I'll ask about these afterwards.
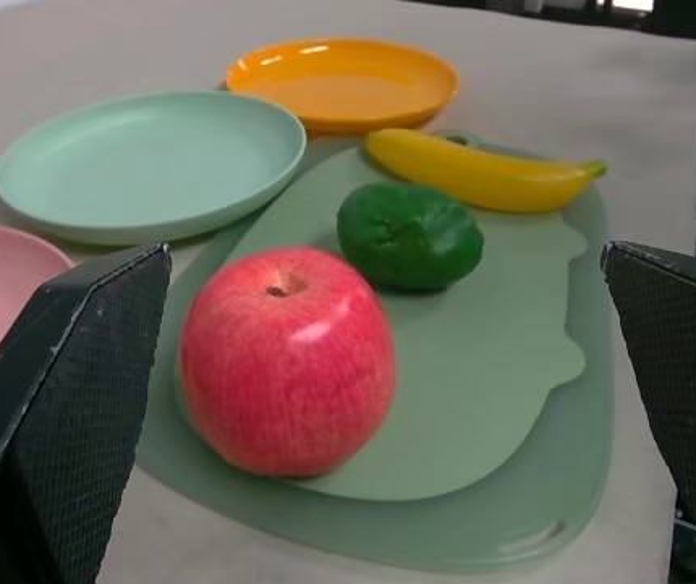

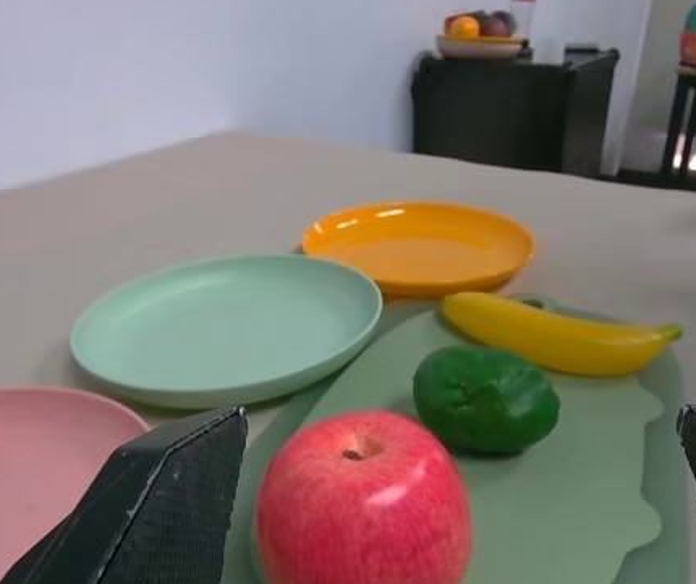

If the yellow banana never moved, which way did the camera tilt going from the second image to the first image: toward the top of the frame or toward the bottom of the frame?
Toward the bottom of the frame.
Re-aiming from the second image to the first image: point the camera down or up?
Down.
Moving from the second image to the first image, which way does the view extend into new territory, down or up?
Down.
